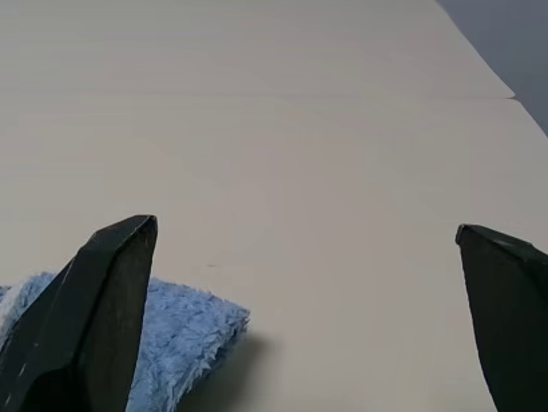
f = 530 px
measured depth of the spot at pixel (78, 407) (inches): 3
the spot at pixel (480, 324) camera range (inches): 4
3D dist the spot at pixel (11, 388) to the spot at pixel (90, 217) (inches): 9
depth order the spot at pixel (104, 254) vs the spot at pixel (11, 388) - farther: spot at pixel (104, 254)
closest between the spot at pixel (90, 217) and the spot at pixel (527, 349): spot at pixel (527, 349)
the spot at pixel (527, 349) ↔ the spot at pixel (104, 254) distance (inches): 3
